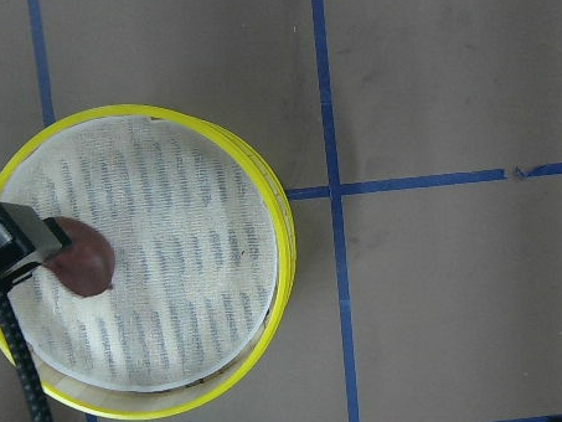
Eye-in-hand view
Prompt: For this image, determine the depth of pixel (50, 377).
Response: 439 millimetres.

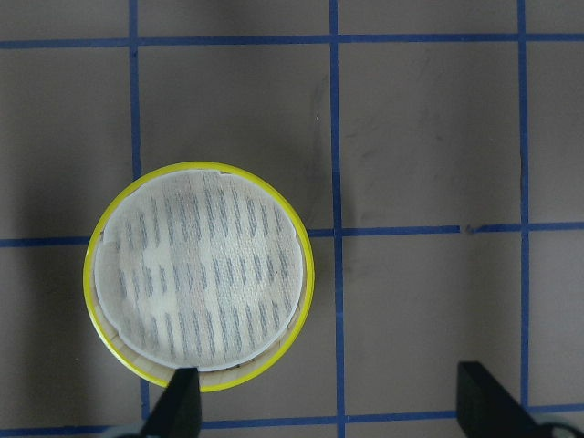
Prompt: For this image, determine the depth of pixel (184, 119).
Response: 516 millimetres.

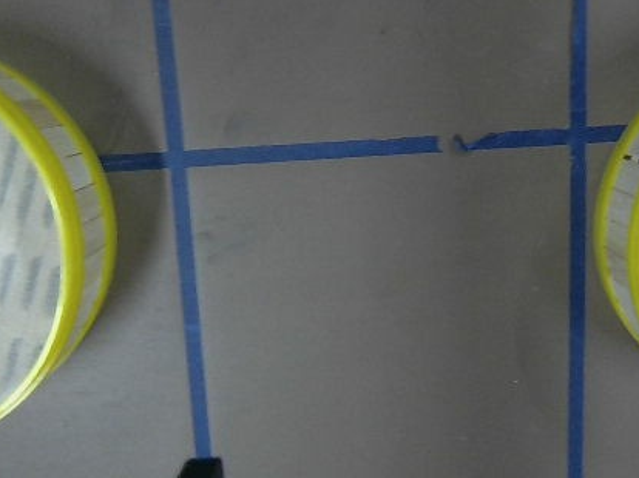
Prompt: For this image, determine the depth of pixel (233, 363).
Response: 457 millimetres.

